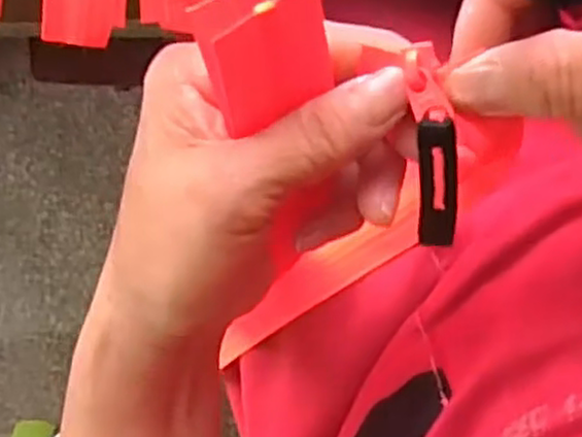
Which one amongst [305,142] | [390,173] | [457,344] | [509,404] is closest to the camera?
[305,142]

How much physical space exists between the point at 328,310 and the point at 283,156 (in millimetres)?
154

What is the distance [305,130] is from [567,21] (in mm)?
80

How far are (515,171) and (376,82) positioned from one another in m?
0.14

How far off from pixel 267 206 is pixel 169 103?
0.04m

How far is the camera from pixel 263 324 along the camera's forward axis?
37.5cm

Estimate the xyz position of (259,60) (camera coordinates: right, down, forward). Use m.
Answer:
(-0.008, -0.042, 0.198)

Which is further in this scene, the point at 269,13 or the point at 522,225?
the point at 522,225

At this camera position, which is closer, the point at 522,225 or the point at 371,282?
the point at 522,225

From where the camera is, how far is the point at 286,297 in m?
0.37

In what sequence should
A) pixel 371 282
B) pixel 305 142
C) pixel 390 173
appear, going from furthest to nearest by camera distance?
pixel 371 282, pixel 390 173, pixel 305 142

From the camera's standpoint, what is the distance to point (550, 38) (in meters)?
0.19

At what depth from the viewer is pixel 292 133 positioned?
20.8cm

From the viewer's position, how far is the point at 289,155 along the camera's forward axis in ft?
0.68

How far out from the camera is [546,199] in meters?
0.30

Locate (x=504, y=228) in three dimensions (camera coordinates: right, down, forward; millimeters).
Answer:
(90, 4, 311)

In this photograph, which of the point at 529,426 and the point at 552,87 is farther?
the point at 529,426

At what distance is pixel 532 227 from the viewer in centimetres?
30.2

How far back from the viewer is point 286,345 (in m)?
0.37

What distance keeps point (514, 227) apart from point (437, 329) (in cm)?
5.3

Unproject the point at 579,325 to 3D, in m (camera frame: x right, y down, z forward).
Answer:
(0.100, 0.037, 0.256)

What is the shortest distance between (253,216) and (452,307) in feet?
0.43

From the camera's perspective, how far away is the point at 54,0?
342 mm
